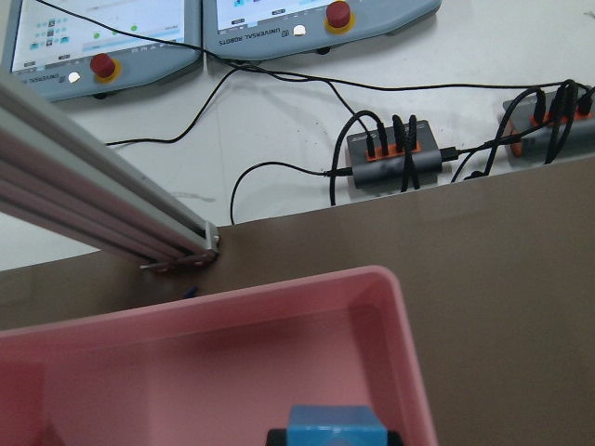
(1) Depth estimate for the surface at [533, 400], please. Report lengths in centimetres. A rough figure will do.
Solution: Somewhere near 31 centimetres.
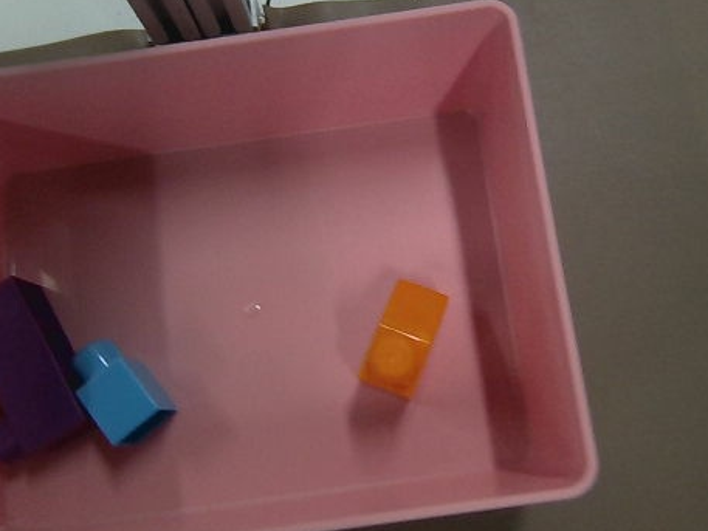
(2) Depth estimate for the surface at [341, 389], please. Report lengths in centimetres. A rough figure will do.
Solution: Somewhere near 41 centimetres.
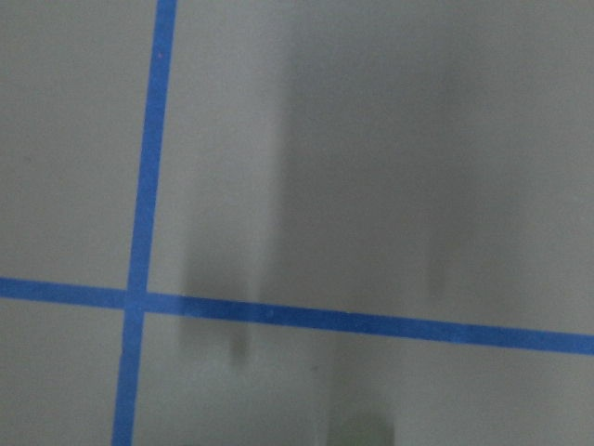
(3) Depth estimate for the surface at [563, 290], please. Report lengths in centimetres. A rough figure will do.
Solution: Somewhere near 22 centimetres.
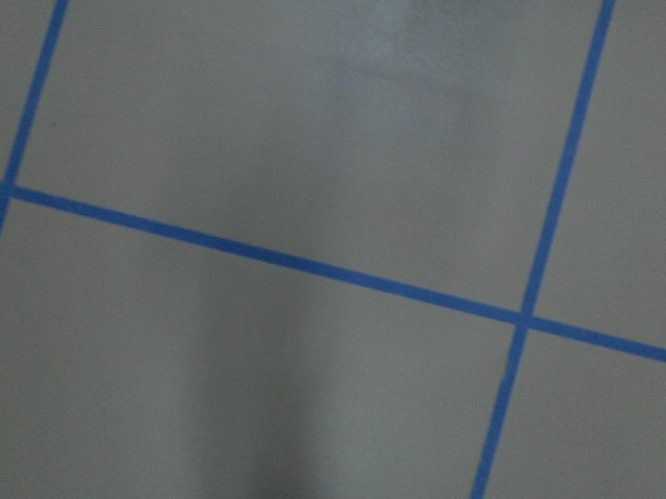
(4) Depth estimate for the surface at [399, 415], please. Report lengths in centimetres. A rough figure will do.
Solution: Somewhere near 36 centimetres.
